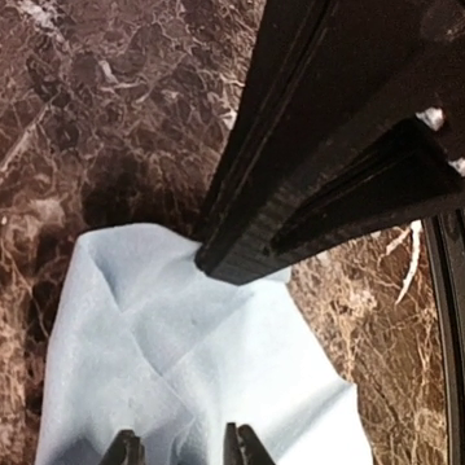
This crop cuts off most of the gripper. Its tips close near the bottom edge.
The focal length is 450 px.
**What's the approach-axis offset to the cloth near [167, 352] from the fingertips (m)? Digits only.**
0.027

